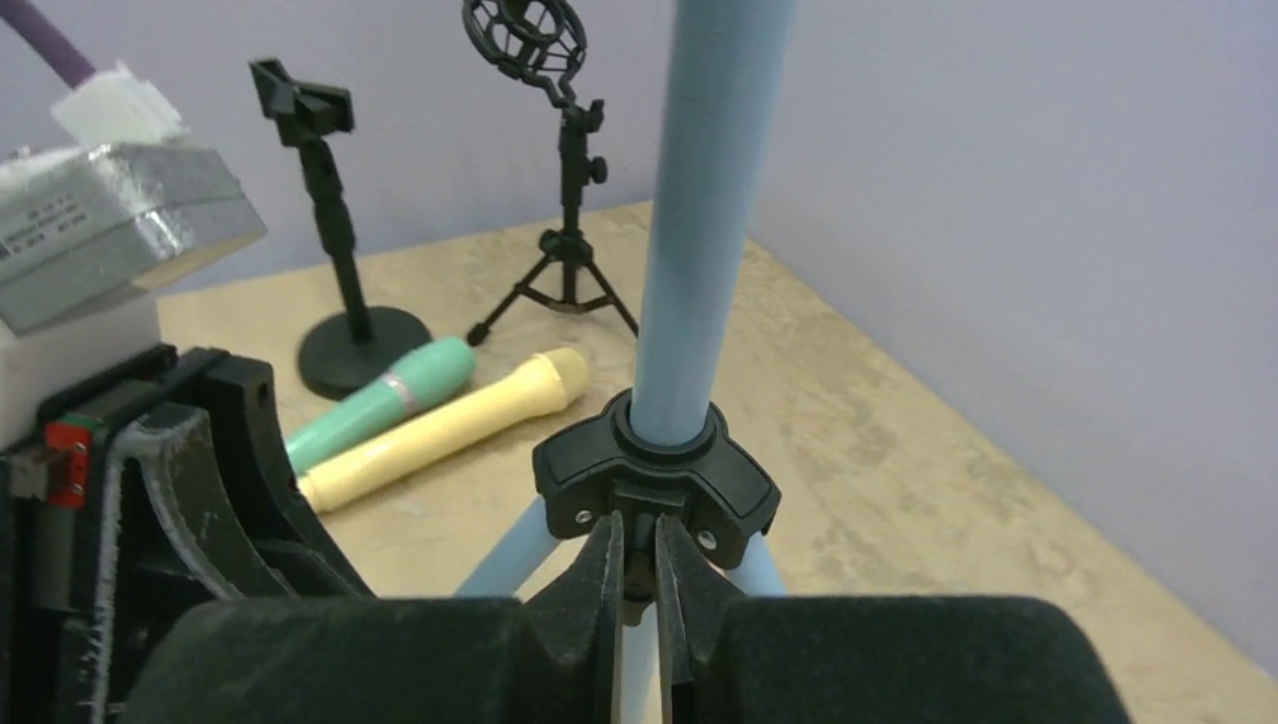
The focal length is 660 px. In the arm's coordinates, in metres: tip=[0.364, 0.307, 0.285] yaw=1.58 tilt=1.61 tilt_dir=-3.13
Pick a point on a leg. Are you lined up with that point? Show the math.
Leg: pixel (525, 546)
Spot straight below the gripper: (636, 557)
Offset right in the picture ~ -0.028 m
Offset up in the picture ~ 0.014 m
Picture right, in the arm's axes = (cos(yaw), sin(yaw)) = (cos(1.58), sin(1.58)) = (-0.009, 1.000)
Picture up, in the arm's axes = (-sin(yaw), cos(yaw)) = (-1.000, -0.009)
Move = offset right * picture right + offset up * picture up = -0.028 * (-0.009, 1.000) + 0.014 * (-1.000, -0.009) = (-0.014, -0.028) m
Target = tip + move = (0.364, 0.307) + (-0.014, -0.028) = (0.350, 0.279) m
Length of the move = sqrt((-0.014)**2 + (-0.028)**2) = 0.031 m
Lined up (within 0.02 m)? 0.031 >= 0.02, so no
